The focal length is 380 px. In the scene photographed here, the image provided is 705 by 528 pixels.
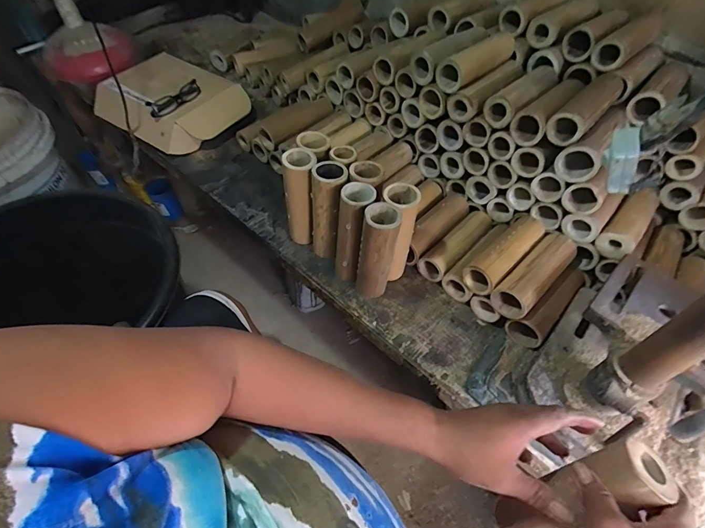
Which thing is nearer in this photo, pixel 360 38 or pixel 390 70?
pixel 390 70

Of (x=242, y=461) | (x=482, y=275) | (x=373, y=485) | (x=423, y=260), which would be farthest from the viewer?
(x=423, y=260)

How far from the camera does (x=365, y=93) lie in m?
0.80

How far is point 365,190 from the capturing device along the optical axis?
2.007ft

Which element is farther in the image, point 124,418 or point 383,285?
point 383,285

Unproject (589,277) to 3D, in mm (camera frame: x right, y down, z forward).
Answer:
(418, 23, 679)

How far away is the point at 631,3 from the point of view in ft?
2.44

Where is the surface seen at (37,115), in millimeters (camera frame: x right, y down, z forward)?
(-899, -423, 1087)

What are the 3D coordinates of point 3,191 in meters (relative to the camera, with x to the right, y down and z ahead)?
(-0.876, -0.182, 0.951)

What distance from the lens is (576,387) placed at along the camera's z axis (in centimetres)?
52.3

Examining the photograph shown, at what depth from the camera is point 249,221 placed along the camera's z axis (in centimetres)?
76.5

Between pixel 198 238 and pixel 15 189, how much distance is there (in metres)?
0.54

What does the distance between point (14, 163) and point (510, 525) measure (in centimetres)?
126.2

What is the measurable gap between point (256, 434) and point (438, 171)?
60.2 centimetres

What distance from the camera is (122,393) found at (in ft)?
0.81

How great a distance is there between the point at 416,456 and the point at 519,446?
2.299 ft

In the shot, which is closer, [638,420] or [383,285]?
[638,420]

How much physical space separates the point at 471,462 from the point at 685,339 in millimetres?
251

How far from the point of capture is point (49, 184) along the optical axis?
3.405ft

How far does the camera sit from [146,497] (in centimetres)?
22.4

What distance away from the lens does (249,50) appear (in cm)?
109.9

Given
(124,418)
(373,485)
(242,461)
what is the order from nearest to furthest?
(124,418) < (242,461) < (373,485)

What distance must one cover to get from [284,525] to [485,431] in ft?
0.66
